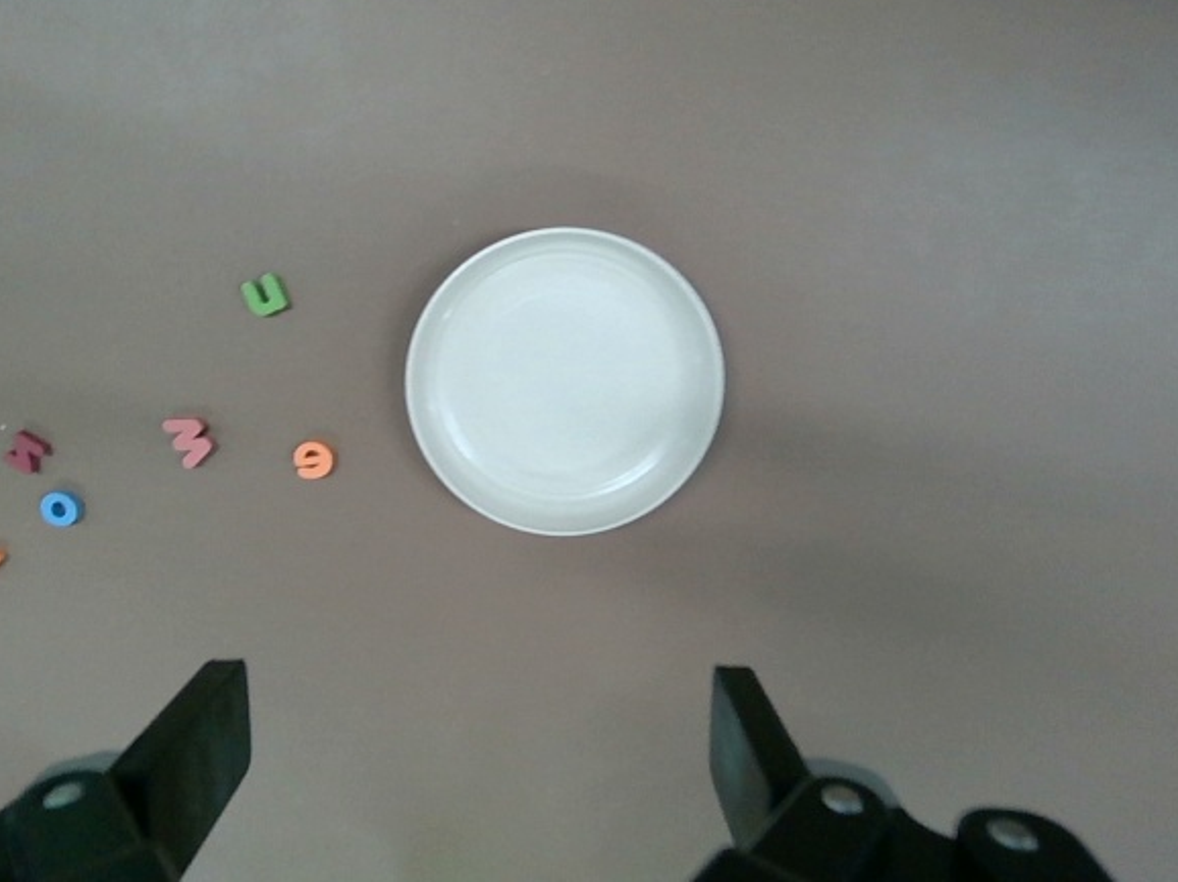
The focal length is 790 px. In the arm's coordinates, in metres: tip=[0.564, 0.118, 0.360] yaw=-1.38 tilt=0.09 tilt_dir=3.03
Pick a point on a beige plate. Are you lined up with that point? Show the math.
Beige plate: at (565, 379)
Spot straight below the gripper: (531, 376)
Offset right in the picture: about 0.022 m
Offset up in the picture: about -0.002 m
Picture right, in the arm's axes = (cos(yaw), sin(yaw)) = (cos(-1.38), sin(-1.38)) = (0.190, -0.982)
Picture up, in the arm's axes = (-sin(yaw), cos(yaw)) = (0.982, 0.190)
Move = offset right * picture right + offset up * picture up = 0.022 * (0.190, -0.982) + (-0.002) * (0.982, 0.190) = (0.002, -0.022) m
Target = tip + move = (0.564, 0.118) + (0.002, -0.022) = (0.566, 0.096) m
Length of the move = sqrt(0.002^2 + (-0.022)^2) = 0.022 m
Lined up (within 0.02 m)? 0.022 >= 0.02, so no
